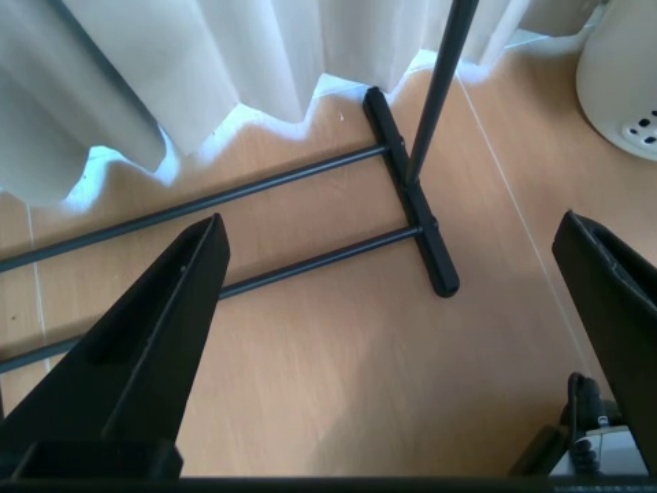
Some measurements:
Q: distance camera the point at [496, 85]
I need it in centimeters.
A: 86.5
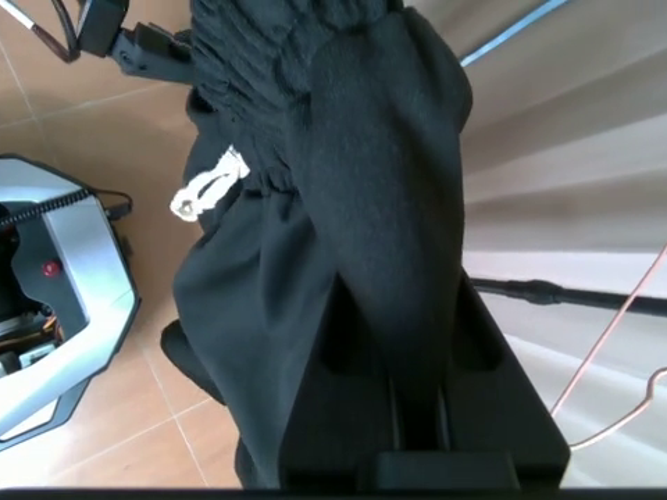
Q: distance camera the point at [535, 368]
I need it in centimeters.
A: 106.7
